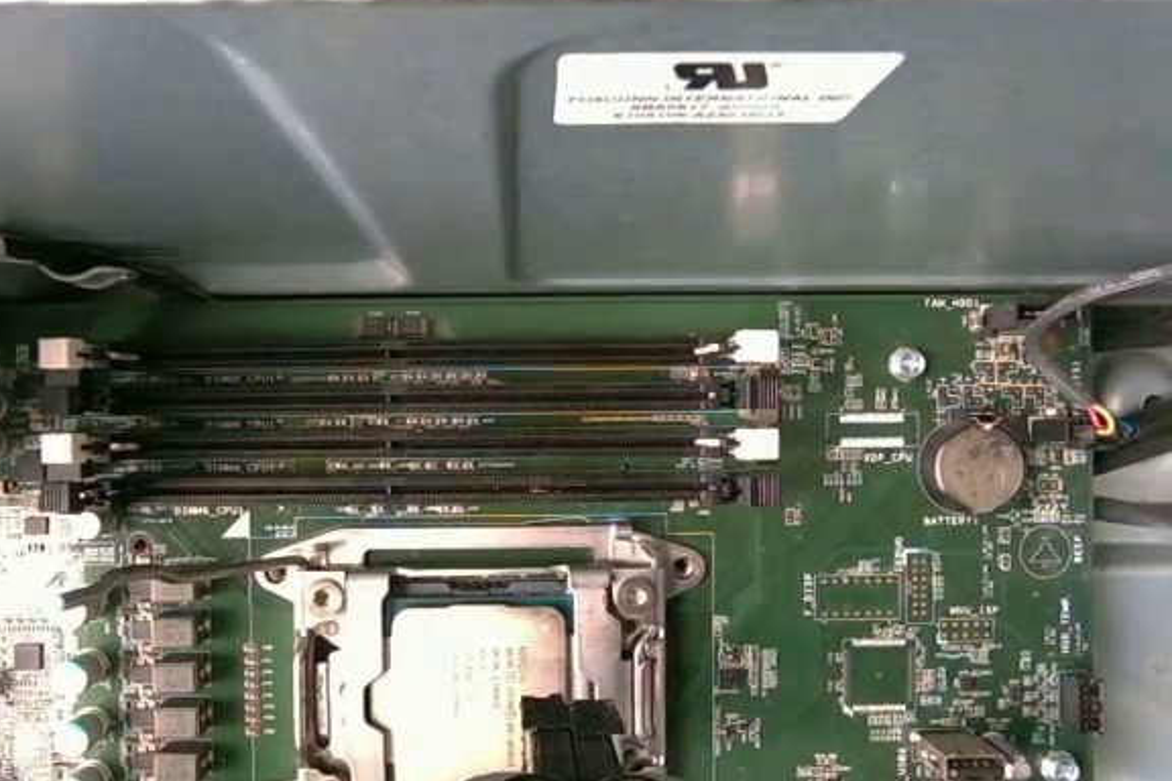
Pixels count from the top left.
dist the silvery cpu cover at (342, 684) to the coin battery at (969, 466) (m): 0.148
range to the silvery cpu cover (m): 0.178
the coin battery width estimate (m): 0.023
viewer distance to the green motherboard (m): 0.186
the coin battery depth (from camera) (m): 0.180
